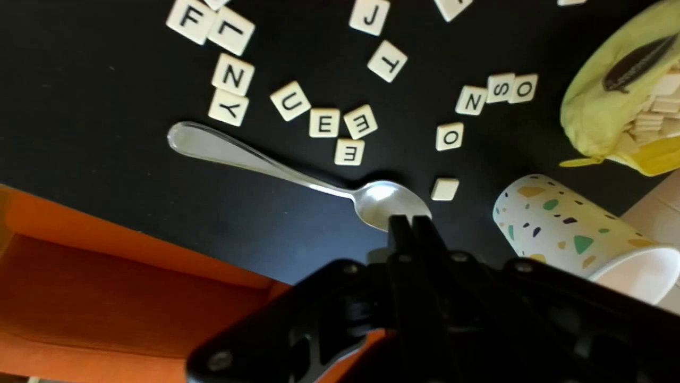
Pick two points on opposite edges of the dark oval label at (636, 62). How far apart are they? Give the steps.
Real size ≈ 4.7 cm
Opposite edges: (609, 91), (660, 38)
Size in pixels = √((660 − 609)² + (91 − 38)²) = 74 px
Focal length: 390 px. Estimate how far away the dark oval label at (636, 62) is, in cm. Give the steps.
Distance = focal length × real size / size in pixels = 390 × 4.7 / 74 = 24.8 cm
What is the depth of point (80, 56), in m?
0.20
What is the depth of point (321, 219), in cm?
30.7
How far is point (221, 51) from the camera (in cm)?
21.8
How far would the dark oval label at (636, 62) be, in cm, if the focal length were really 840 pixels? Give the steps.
Distance = focal length × real size / size in pixels = 840 × 4.7 / 74 = 53.4 cm
